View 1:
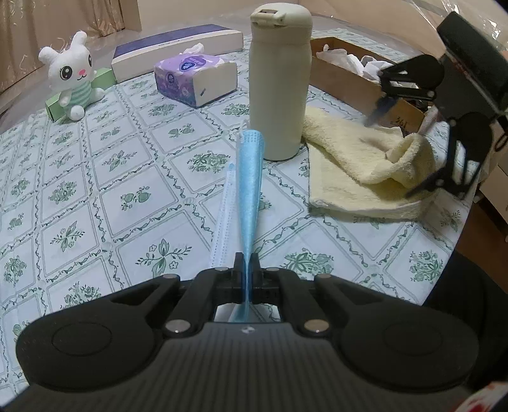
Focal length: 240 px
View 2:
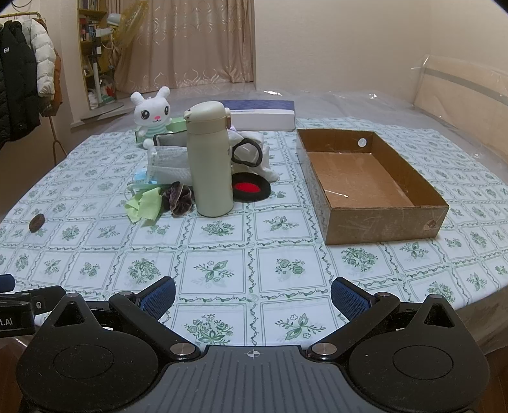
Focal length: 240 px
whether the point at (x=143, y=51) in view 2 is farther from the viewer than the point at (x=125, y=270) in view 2 yes
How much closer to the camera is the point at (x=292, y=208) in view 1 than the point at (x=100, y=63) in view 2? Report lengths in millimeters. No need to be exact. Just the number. 1319
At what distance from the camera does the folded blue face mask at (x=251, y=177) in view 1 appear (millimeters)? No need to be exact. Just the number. 165
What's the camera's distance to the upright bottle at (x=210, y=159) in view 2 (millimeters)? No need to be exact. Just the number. 352
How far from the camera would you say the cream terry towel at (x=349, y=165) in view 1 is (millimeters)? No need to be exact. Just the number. 266
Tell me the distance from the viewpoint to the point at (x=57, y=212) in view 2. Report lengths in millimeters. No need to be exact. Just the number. 424
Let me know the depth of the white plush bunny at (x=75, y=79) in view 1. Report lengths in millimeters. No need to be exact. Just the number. 334
